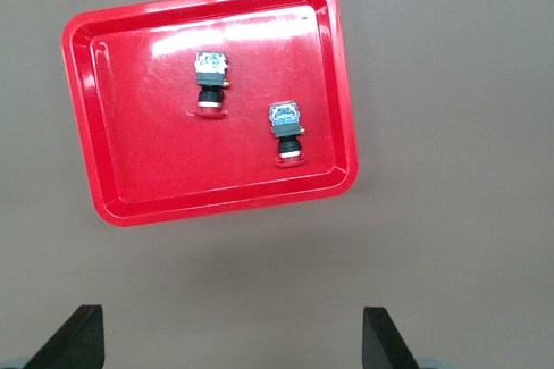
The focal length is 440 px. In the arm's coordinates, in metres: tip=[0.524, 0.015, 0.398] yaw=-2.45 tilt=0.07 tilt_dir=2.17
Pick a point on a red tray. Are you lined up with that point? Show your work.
Red tray: at (164, 162)
Where the gripper would land: (256, 149)
Gap right in the picture: about -0.121 m
Gap up in the picture: about -0.016 m
Picture right, in the arm's axes = (cos(yaw), sin(yaw)) = (cos(-2.45), sin(-2.45)) = (-0.770, -0.638)
Picture up, in the arm's axes = (-sin(yaw), cos(yaw)) = (0.638, -0.770)
Move = gap right * picture right + gap up * picture up = -0.121 * (-0.770, -0.638) + (-0.016) * (0.638, -0.770) = (0.083, 0.090) m
Goal = tip + move = (0.524, 0.015) + (0.083, 0.090) = (0.607, 0.105) m
Distance to move = sqrt(0.083^2 + 0.090^2) = 0.122 m
Lined up (within 0.02 m)? 0.122 >= 0.02, so no
